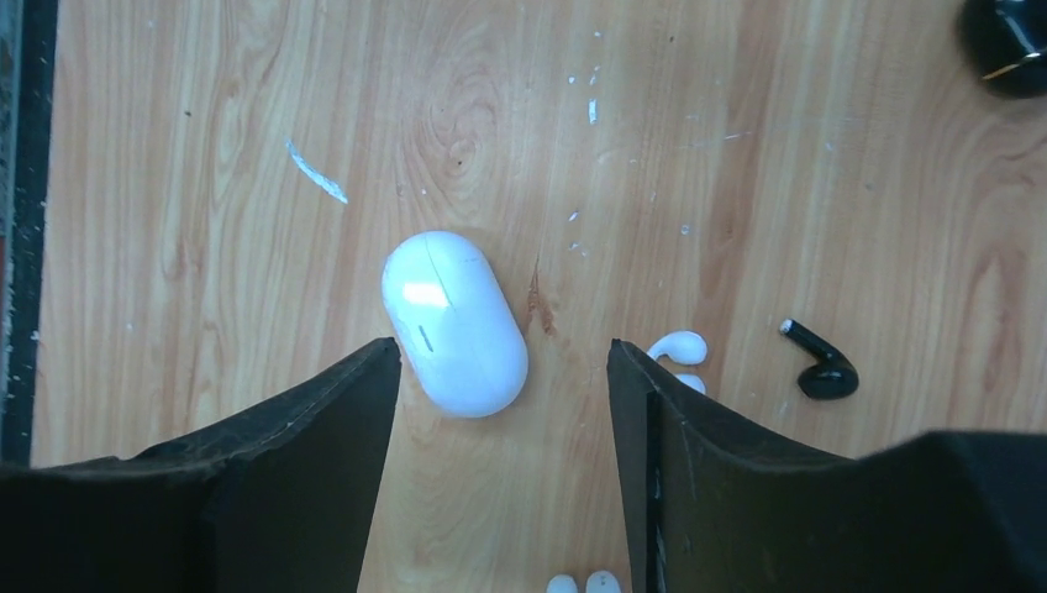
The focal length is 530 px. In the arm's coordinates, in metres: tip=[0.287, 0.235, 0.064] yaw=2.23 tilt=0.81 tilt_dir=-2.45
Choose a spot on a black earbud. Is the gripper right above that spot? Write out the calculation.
Black earbud: pixel (826, 382)
Where the gripper would land: (504, 340)
Offset right in the picture ~ 0.110 m
Offset up in the picture ~ -0.016 m
Picture right, in the arm's axes = (cos(yaw), sin(yaw)) = (cos(2.23), sin(2.23)) = (-0.612, 0.790)
Picture up, in the arm's axes = (-sin(yaw), cos(yaw)) = (-0.790, -0.612)
Move = offset right * picture right + offset up * picture up = 0.110 * (-0.612, 0.790) + (-0.016) * (-0.790, -0.612) = (-0.055, 0.097) m
New position = tip + move = (0.287, 0.235) + (-0.055, 0.097) = (0.232, 0.332) m
Length of the move = sqrt((-0.055)**2 + 0.097**2) = 0.112 m
Lined up (within 0.02 m)? 0.112 >= 0.02, so no
